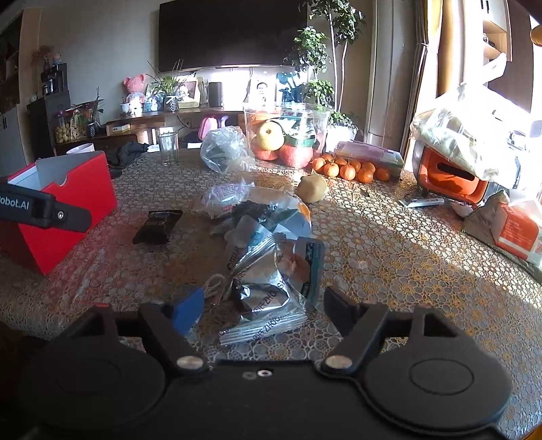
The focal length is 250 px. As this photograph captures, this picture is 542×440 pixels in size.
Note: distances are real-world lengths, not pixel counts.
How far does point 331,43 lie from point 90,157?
173.4 cm

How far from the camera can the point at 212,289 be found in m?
0.255

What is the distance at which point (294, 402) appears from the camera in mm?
44

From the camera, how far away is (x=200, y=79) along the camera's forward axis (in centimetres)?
175.6

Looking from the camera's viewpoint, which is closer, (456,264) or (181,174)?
(456,264)

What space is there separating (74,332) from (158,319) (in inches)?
1.26

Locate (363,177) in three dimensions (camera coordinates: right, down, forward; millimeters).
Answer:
(219, -122, 531)

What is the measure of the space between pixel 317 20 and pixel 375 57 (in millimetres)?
505

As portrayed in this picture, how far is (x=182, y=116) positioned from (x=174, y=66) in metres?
0.470

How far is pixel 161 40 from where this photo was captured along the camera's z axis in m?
1.513

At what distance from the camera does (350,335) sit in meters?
0.069

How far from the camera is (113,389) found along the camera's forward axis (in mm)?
41

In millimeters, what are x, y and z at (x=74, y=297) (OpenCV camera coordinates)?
(-233, 80, 235)

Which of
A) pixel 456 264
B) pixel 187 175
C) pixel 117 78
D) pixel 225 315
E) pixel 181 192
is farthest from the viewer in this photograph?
pixel 117 78

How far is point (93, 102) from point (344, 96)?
2248 mm

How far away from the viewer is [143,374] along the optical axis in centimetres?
4.8

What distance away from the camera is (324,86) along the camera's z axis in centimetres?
155.2

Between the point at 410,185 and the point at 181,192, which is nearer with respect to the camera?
the point at 181,192

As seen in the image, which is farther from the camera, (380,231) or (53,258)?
(380,231)

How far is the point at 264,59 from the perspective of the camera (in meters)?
1.589

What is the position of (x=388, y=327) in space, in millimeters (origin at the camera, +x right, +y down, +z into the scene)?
(44, 35, 80)

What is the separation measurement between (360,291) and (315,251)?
7.7 centimetres

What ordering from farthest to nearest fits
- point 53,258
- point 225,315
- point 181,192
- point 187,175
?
1. point 187,175
2. point 181,192
3. point 53,258
4. point 225,315
